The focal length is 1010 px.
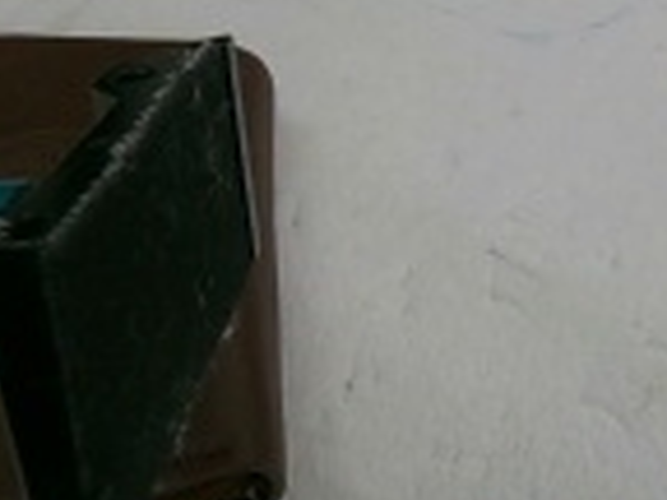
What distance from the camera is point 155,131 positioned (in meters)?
0.094

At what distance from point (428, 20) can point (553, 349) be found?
103 mm

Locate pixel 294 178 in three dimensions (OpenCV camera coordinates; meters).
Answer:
(-0.008, -0.016, 0.230)

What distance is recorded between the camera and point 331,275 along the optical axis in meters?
0.213

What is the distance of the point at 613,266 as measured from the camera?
0.212m

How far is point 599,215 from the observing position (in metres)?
0.220

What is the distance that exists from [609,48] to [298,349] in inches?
4.62

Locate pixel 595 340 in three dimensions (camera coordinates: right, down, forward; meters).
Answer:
(0.053, 0.018, 0.201)

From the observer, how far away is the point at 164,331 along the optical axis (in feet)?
0.312

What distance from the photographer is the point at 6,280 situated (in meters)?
0.077

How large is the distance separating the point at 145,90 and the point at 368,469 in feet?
0.349

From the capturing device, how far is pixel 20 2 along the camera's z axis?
0.880 ft

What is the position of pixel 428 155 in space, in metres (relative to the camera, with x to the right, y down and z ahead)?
(0.022, -0.022, 0.233)

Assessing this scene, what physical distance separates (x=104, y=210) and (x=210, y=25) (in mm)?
185

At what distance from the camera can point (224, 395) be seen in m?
0.171

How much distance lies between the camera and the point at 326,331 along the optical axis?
20.6 cm

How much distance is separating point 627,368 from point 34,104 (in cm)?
12.7
